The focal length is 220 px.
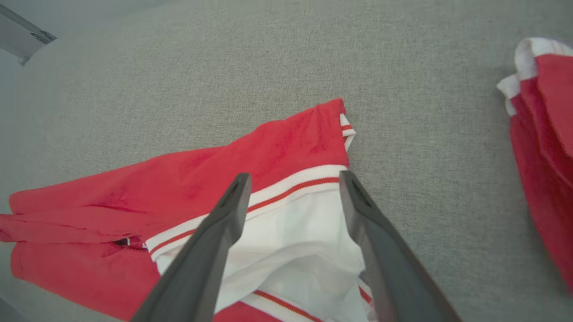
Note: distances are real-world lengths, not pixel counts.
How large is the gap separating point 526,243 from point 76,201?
38.8 cm

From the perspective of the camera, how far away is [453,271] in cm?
13.5

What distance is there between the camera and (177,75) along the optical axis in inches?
9.88

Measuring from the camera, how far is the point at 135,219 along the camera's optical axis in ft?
0.65

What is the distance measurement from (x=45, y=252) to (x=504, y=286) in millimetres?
407

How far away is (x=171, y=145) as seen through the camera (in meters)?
0.22

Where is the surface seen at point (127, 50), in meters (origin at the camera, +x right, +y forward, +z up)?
(-0.228, 0.308, 0.159)

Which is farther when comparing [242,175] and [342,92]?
[342,92]

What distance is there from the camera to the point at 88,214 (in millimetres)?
208

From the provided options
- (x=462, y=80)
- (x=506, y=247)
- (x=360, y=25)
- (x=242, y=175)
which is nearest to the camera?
(x=242, y=175)

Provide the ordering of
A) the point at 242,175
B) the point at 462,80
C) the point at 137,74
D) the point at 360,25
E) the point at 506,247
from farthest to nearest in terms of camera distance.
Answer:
the point at 137,74 > the point at 360,25 > the point at 462,80 > the point at 506,247 > the point at 242,175

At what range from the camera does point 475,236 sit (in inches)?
5.37

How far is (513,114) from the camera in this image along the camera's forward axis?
0.14m

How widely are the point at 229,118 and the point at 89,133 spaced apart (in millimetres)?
208

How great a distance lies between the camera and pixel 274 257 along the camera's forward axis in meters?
0.14

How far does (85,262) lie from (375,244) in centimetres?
27.1

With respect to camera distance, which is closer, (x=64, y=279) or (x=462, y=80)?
(x=462, y=80)

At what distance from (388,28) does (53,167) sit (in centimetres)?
43.5

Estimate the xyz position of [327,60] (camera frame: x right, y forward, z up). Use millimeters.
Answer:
(38, 201, 92)

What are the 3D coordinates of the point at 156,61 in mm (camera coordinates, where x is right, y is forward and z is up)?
(-163, 273, 125)

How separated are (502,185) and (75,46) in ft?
2.01

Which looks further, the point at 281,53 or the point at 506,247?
the point at 281,53

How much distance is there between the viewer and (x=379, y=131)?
0.17 metres
